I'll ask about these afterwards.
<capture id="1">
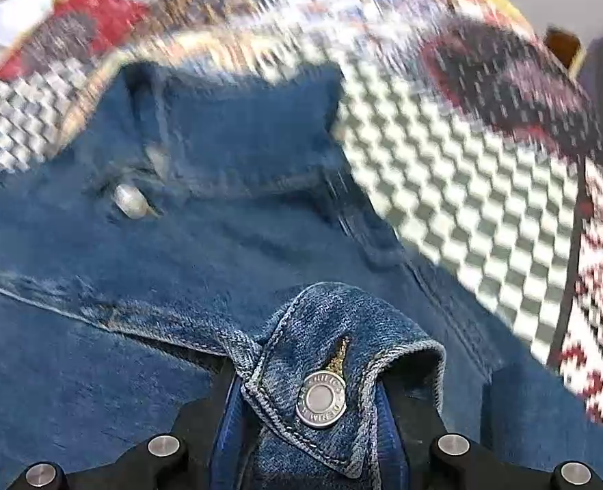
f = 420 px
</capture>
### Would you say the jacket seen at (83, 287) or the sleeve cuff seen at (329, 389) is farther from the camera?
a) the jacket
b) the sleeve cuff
a

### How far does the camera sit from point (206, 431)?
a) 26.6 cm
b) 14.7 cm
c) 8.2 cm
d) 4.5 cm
c

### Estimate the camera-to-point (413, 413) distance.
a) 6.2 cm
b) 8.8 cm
b

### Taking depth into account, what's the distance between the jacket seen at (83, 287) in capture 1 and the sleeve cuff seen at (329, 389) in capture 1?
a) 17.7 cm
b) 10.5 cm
a

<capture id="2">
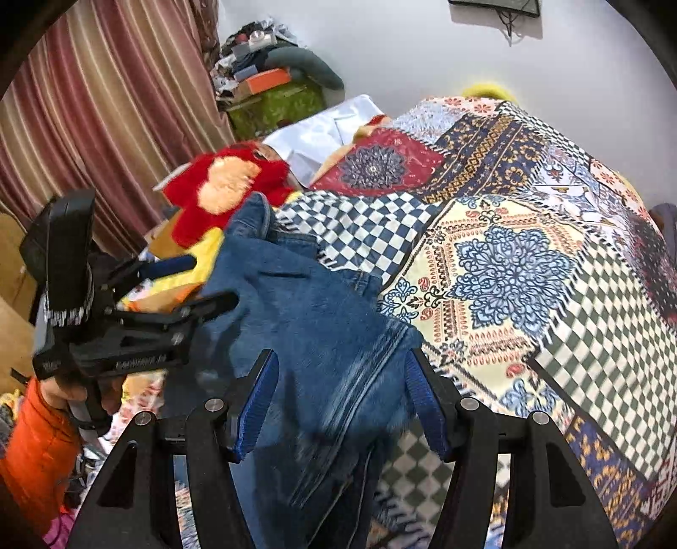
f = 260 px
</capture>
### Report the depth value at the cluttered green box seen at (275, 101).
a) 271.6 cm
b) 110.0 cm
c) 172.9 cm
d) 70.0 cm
b

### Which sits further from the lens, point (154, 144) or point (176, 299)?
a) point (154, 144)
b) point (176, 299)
a

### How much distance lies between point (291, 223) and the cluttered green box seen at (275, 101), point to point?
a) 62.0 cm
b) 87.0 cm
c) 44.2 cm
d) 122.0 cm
d

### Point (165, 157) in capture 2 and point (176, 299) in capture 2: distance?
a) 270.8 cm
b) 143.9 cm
b

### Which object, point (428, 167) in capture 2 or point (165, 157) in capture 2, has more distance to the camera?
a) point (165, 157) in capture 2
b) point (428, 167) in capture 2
a

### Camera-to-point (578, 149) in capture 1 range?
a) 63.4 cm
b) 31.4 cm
b

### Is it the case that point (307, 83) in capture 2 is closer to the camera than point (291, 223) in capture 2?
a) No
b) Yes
a

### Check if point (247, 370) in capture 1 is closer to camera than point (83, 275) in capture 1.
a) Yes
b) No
a

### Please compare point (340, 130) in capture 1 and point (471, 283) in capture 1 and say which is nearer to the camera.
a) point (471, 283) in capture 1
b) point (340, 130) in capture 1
a

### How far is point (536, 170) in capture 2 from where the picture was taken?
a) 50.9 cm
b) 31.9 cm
b

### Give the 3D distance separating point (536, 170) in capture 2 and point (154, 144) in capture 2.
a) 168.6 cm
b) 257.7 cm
a

